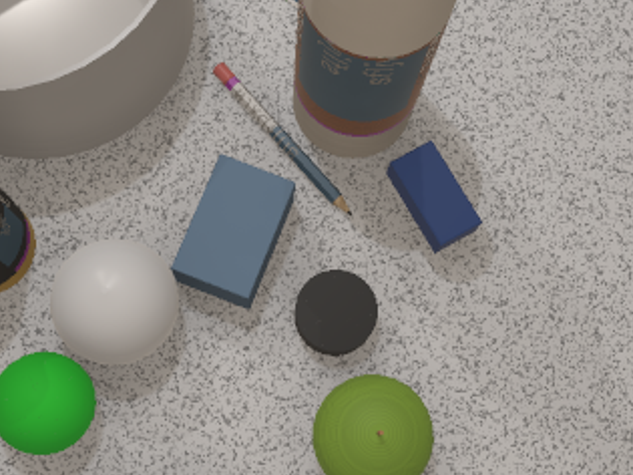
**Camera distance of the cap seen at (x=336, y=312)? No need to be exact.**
22 inches

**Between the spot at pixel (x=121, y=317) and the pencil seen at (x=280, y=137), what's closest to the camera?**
The spot at pixel (x=121, y=317)

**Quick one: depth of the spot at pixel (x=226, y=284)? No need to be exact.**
21 inches

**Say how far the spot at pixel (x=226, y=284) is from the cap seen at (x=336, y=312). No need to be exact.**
3 inches

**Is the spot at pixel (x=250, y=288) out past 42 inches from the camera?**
No

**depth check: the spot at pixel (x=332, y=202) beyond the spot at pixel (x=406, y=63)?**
Yes

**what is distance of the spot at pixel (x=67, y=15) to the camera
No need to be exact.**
24 inches

